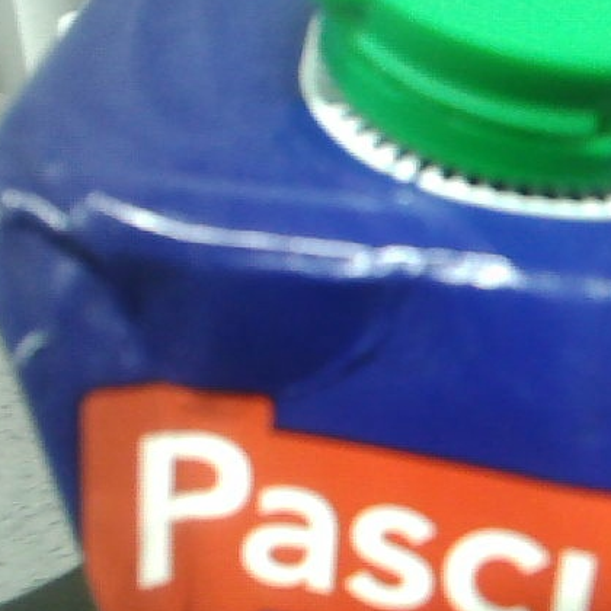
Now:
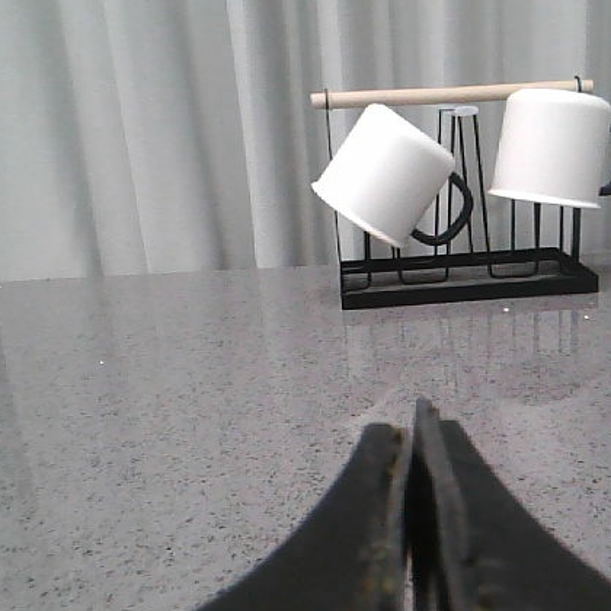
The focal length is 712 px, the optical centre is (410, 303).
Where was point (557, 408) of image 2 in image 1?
out of view
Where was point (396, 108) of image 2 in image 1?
out of view
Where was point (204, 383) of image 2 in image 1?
out of view
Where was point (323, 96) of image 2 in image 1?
out of view
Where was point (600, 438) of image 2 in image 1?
out of view
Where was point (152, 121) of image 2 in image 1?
out of view
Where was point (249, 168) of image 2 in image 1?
out of view
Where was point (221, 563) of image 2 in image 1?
out of view
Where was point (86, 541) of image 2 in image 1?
out of view
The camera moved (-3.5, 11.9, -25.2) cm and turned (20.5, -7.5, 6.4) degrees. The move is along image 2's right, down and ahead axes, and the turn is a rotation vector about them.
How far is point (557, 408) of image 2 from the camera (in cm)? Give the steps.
In image 1: out of view, so can't triangulate
Estimated depth ≈ 40.4 cm
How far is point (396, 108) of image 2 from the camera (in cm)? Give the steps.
In image 1: out of view, so can't triangulate
Estimated depth ≈ 66.1 cm
